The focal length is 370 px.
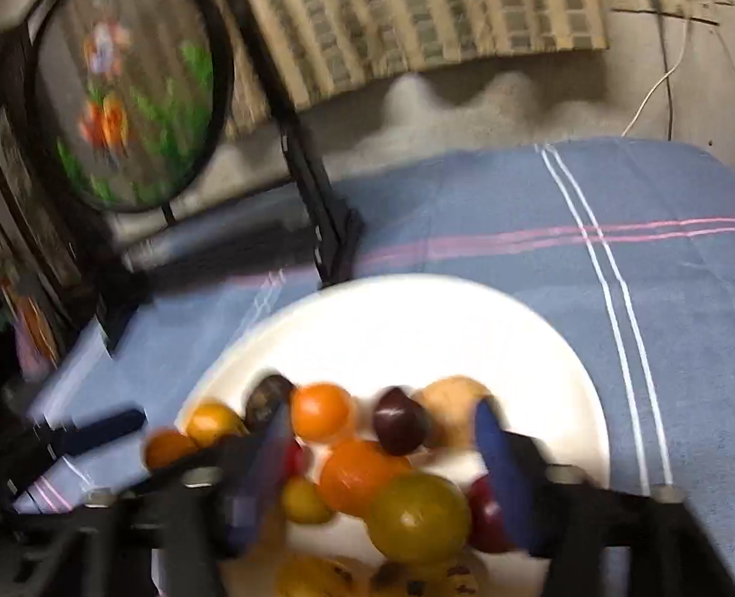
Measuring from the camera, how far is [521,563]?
4.72 inches

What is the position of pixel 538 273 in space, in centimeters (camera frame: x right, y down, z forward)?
(12.1, -1.9, 24.4)

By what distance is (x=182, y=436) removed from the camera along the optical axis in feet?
0.622

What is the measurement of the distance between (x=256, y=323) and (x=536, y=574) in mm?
304

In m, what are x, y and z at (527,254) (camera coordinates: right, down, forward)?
(0.121, -0.034, 0.261)

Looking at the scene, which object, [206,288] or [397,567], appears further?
[206,288]

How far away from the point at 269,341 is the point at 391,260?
0.420 feet

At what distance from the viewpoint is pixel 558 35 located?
535mm

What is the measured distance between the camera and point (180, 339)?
14.04 inches

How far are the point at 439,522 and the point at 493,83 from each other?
90.3 centimetres

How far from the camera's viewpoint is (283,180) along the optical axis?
0.314 metres

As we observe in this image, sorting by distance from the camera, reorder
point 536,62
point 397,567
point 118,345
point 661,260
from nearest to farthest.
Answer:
point 397,567 → point 661,260 → point 118,345 → point 536,62

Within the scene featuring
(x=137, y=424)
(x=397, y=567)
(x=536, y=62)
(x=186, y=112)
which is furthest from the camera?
(x=536, y=62)

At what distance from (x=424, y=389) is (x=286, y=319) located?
0.427 ft

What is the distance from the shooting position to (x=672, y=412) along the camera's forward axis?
13.7 centimetres

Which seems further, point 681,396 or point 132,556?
point 681,396

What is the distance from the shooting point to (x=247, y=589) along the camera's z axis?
0.482 ft

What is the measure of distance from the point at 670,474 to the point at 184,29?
1.460 ft

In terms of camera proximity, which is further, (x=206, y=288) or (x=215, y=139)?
(x=206, y=288)

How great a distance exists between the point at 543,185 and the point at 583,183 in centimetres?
4.1

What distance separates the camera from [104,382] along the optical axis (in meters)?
0.358

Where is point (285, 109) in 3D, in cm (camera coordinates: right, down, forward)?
(-6.8, -15.4, 26.8)

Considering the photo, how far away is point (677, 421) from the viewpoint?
13.3cm
